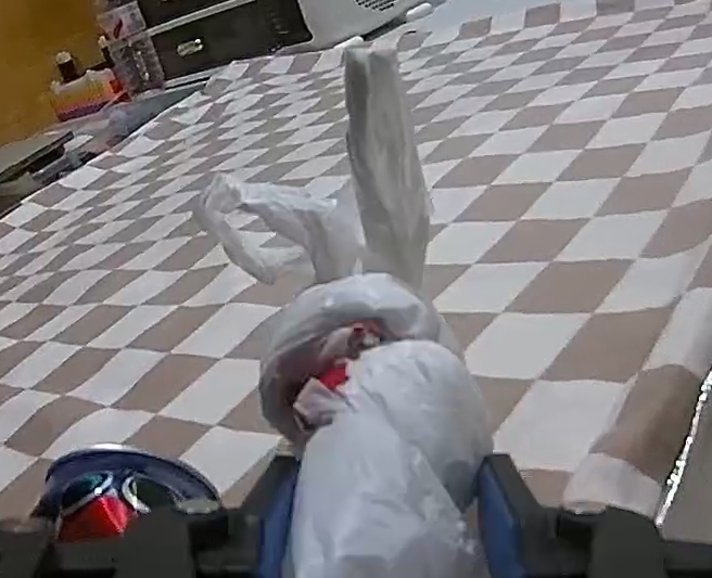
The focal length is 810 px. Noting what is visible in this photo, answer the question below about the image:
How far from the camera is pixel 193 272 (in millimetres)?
469

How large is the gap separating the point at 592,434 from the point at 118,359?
255mm

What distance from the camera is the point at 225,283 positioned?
433 millimetres

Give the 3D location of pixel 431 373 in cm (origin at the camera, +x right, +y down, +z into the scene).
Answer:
(1.2, 1.4, 13.2)

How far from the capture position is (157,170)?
2.446 ft

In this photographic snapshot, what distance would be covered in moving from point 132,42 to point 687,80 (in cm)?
97.4

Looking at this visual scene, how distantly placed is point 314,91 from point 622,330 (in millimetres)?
591

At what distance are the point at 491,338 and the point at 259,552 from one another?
207mm

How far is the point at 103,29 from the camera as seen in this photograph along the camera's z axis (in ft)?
3.95

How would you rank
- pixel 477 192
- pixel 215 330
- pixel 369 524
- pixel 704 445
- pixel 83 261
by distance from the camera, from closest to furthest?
pixel 369 524
pixel 704 445
pixel 215 330
pixel 477 192
pixel 83 261

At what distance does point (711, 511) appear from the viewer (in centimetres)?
24.2

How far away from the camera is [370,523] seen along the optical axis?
0.11 metres

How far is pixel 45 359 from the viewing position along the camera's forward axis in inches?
17.17

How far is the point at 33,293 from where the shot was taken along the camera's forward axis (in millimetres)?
551

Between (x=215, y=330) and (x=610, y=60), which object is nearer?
(x=215, y=330)

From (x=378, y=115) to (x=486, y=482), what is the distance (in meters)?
0.07

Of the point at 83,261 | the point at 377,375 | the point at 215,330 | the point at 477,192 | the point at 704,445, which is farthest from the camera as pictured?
the point at 83,261

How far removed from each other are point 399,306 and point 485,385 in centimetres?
13.4

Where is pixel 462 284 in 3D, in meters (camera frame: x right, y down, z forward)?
(0.045, -0.002, 0.342)

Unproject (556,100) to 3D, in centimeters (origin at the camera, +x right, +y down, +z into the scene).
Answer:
(13.2, -12.5, 51.3)

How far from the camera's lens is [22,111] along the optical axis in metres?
1.37

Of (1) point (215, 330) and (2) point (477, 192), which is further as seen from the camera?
(2) point (477, 192)

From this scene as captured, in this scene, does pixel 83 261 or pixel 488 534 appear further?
pixel 83 261
